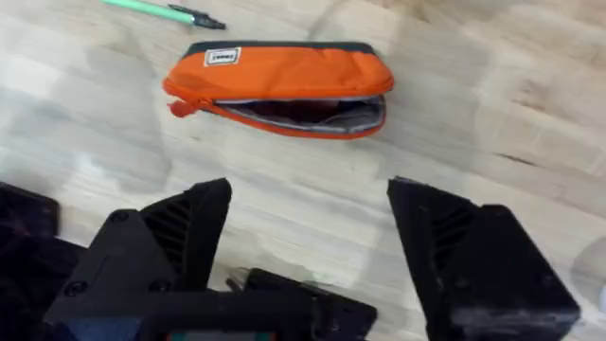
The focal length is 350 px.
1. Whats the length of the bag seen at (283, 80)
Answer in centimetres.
22.2
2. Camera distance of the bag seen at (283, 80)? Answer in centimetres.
30.9
